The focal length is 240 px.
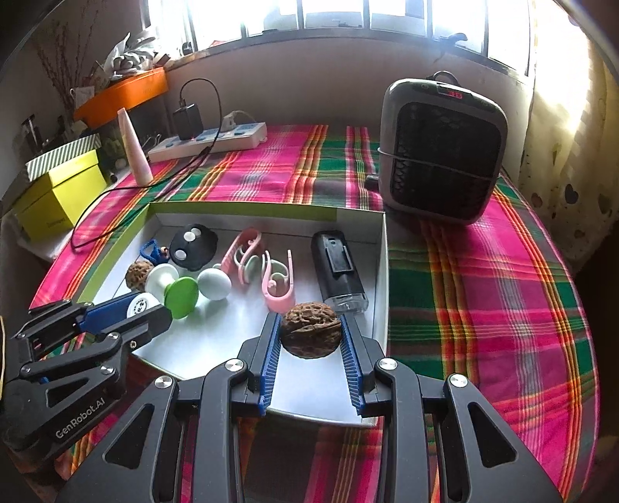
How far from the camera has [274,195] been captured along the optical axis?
0.258m

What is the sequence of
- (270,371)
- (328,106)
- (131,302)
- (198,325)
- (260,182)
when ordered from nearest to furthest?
(270,371) → (131,302) → (198,325) → (260,182) → (328,106)

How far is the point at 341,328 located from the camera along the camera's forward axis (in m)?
0.107

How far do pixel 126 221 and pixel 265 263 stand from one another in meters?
0.238

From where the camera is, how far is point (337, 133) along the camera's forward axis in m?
0.390

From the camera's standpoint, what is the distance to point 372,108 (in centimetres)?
43.2

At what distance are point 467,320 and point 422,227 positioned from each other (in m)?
0.101

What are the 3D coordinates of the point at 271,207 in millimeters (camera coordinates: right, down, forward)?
(-29, -43, 192)

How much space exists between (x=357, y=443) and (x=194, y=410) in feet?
0.312

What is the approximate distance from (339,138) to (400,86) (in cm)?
23.4

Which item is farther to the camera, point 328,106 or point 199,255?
point 328,106

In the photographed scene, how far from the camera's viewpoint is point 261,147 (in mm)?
363

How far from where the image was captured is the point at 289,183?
0.267 metres

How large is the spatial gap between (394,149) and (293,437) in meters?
0.223

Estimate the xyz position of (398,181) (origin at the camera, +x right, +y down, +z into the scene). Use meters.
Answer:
(0.082, -0.070, 0.196)

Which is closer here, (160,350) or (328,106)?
(160,350)

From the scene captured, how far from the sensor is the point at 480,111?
0.405 feet

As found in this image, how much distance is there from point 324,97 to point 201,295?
1.581 ft

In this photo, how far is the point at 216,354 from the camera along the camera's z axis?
14.4 centimetres

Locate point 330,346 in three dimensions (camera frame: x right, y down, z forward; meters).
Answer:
(0.011, 0.041, 0.105)

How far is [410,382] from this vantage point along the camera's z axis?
0.218 ft

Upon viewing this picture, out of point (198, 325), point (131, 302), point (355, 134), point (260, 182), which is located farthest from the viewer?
point (355, 134)

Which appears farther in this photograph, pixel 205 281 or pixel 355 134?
pixel 355 134
